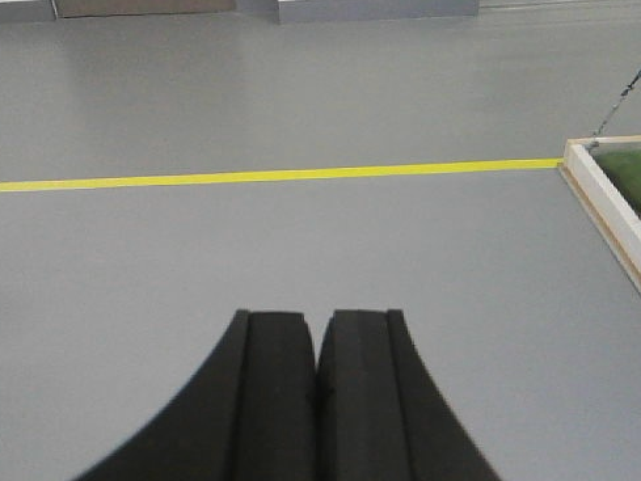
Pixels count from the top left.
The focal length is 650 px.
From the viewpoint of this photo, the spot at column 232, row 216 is one hundred seventy-four centimetres away.
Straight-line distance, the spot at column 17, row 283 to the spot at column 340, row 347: one hundred sixty-one centimetres.
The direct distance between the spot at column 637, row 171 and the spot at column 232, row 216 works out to one hundred five centimetres.
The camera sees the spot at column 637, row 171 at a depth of one hundred sixty-five centimetres.
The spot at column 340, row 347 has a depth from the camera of twelve centimetres.
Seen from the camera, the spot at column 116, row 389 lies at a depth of one hundred twenty-eight centimetres.
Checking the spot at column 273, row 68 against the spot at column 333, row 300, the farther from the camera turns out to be the spot at column 273, row 68.
